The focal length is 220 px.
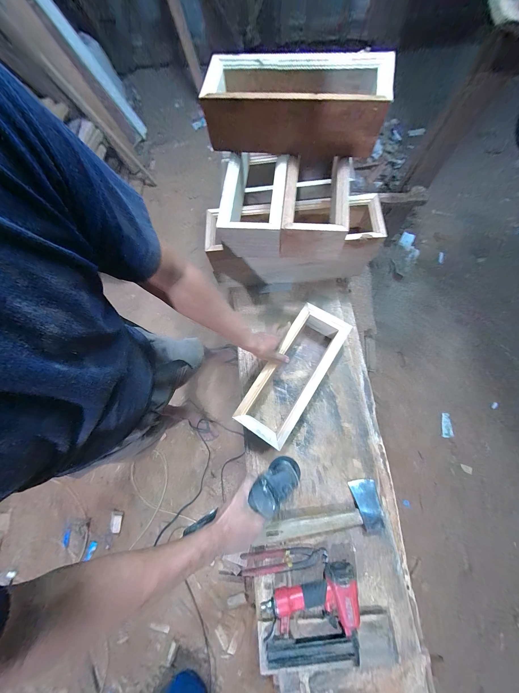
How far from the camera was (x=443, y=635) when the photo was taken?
118.7 cm

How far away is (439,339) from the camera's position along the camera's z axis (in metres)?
1.61

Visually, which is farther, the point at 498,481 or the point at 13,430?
the point at 498,481

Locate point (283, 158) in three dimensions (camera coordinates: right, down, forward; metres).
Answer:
(0.062, -0.477, 0.568)

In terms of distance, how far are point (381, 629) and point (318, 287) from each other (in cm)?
93.4

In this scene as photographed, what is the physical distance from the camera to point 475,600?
49.11 inches

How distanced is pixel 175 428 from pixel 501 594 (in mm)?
2066

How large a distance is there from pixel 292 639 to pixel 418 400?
4.702 ft

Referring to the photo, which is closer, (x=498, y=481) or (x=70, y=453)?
(x=70, y=453)

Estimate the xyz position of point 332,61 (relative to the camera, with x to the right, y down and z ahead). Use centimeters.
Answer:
(16.9, -65.9, 51.9)

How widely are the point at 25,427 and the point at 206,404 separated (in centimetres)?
116.5

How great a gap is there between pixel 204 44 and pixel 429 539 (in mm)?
3623

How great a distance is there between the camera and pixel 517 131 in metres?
1.57

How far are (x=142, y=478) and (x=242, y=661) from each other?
0.99m

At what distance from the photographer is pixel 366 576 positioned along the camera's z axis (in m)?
0.57

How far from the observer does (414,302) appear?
1687 mm

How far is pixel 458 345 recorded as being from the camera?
5.202 feet

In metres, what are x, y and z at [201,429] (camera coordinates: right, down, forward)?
(-0.333, 0.473, 1.285)

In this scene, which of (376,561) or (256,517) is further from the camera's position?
(376,561)

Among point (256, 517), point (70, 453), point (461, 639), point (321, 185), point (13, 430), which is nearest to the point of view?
point (13, 430)

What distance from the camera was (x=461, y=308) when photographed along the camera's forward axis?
5.410 ft

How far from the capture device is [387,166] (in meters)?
1.77

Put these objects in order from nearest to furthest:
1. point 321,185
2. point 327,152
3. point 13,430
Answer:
point 13,430
point 327,152
point 321,185
